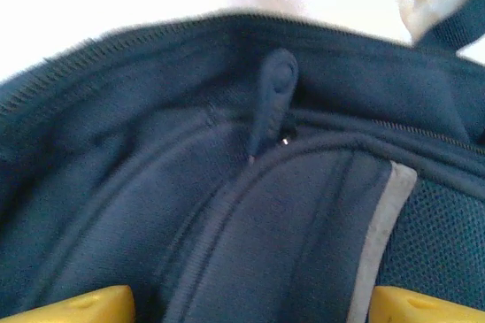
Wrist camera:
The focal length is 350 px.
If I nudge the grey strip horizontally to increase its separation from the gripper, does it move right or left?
right
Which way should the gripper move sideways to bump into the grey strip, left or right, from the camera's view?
right
